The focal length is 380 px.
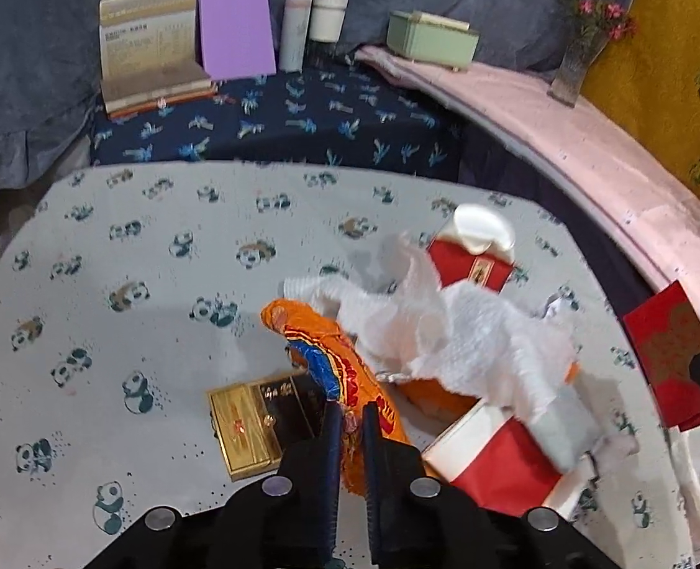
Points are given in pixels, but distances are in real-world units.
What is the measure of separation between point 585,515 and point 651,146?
3.815 feet

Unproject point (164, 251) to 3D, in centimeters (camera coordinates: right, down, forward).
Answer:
(-16.6, -3.2, 31.5)

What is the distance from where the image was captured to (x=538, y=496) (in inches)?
6.31

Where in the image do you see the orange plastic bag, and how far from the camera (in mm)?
(351, 369), 141 mm

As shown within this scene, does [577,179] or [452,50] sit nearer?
[577,179]

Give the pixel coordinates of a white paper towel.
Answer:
[475,332]

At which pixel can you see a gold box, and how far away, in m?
[251, 425], 0.208 m

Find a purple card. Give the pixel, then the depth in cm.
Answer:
[236,40], 68.9 cm

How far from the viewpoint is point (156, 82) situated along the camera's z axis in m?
0.584

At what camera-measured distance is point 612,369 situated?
0.299 metres

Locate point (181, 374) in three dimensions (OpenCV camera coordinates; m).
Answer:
(-0.116, 0.060, 0.238)

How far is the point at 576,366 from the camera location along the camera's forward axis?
23.2 centimetres

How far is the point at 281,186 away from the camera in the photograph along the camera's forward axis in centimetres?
40.4

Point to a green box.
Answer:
(431, 43)

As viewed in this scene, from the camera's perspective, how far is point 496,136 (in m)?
0.600

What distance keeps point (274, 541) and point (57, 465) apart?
21.8 centimetres

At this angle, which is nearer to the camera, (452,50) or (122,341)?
(122,341)

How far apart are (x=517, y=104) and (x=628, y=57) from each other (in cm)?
55.0

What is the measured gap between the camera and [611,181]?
0.559 m

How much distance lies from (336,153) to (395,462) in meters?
0.619

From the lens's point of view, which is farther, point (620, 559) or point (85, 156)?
point (85, 156)

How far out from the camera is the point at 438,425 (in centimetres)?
24.1
